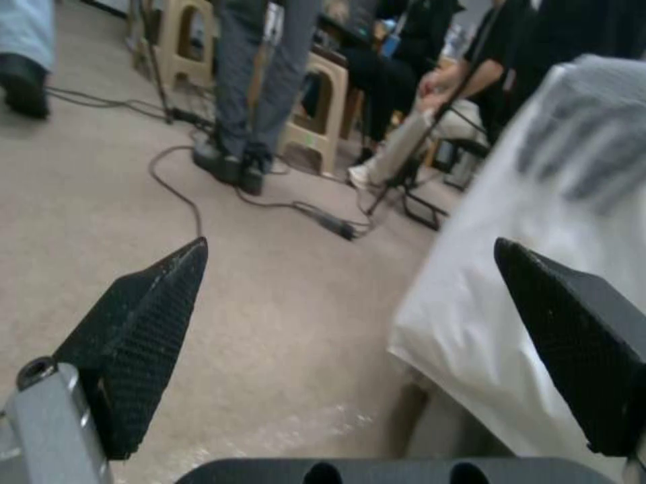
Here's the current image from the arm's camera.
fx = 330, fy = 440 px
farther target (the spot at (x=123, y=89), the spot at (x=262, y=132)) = The spot at (x=123, y=89).
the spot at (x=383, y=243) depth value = 108.5 centimetres.
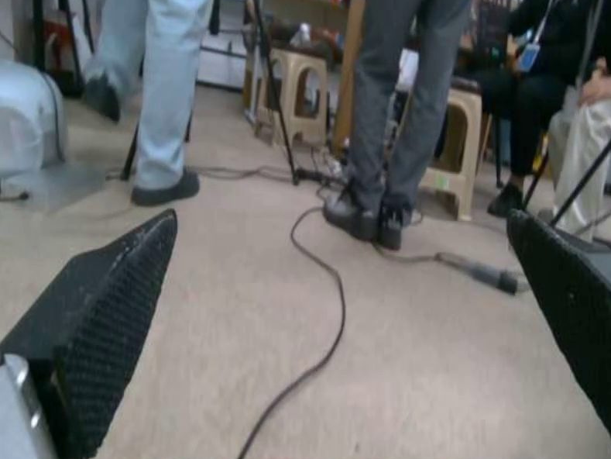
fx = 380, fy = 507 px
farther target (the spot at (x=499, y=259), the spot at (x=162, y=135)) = The spot at (x=499, y=259).
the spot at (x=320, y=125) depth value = 169.8 centimetres.
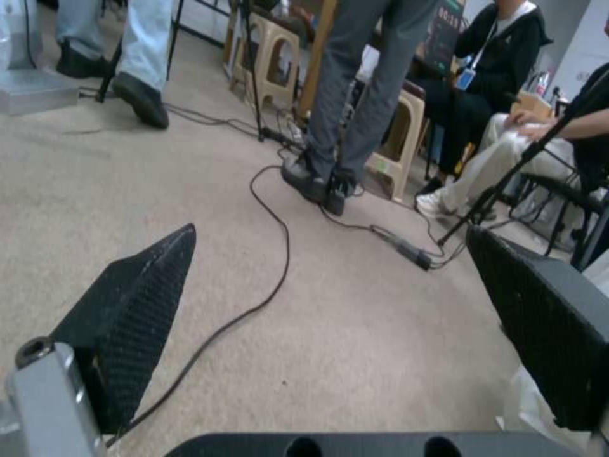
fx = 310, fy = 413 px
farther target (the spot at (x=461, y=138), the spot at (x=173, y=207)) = The spot at (x=461, y=138).
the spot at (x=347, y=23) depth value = 86.8 centimetres.
